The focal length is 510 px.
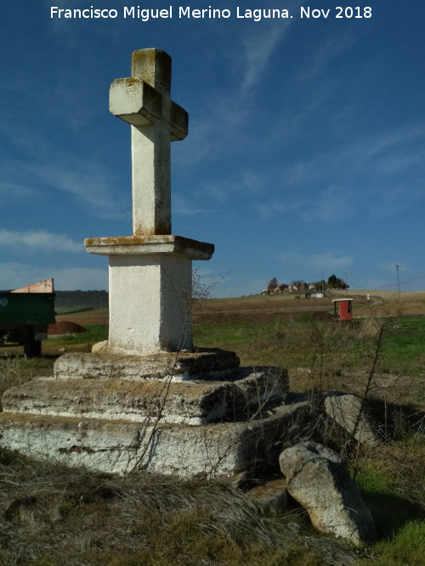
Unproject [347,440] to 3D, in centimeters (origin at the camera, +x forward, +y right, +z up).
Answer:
(390, 103, -121)

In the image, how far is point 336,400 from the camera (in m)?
4.75

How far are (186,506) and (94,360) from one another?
60.6 inches

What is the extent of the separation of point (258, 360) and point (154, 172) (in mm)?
5626

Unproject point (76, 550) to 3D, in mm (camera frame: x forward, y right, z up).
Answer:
(2572, -689, -1353)

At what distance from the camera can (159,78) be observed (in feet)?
14.2

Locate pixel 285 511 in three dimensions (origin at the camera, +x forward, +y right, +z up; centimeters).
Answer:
(304, 43, -137)

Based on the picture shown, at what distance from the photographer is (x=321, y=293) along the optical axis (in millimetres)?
41781

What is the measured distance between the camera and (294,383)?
7371mm

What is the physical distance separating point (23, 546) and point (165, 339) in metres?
1.80

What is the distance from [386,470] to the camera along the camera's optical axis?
4.12 metres

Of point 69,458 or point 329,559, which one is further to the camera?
point 69,458

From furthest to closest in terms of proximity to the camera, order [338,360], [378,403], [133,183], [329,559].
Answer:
[338,360] > [378,403] > [133,183] > [329,559]

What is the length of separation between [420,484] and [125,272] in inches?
112

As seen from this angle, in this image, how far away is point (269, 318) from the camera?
831 inches

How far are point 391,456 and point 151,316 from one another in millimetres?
2368

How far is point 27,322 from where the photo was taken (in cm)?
1290

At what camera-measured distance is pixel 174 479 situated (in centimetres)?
327

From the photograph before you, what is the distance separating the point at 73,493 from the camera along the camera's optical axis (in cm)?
311

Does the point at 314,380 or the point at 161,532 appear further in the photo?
the point at 314,380

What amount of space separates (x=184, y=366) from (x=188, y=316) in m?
0.60

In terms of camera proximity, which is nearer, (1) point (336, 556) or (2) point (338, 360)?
(1) point (336, 556)

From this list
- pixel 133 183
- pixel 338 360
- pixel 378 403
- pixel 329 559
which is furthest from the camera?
pixel 338 360
